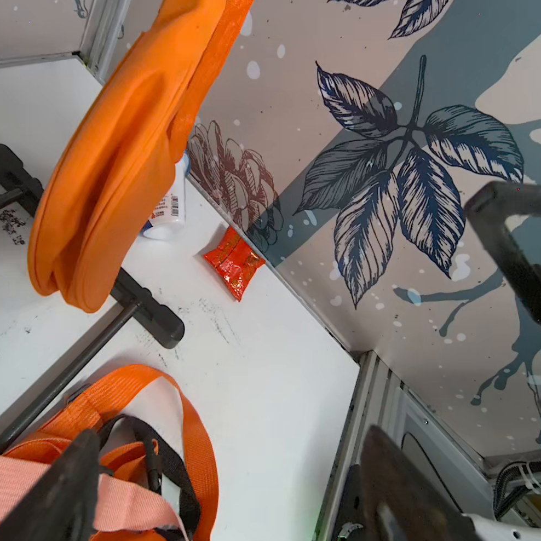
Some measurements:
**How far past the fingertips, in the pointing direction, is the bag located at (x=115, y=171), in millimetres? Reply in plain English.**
Close to 137 millimeters.

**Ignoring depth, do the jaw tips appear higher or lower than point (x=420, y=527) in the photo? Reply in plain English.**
The jaw tips are higher in the photo.

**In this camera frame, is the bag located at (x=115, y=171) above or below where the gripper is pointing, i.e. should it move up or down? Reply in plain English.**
In the picture, up.

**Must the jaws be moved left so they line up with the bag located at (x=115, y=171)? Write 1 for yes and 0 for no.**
1

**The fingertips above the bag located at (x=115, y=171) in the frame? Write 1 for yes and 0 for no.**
0.

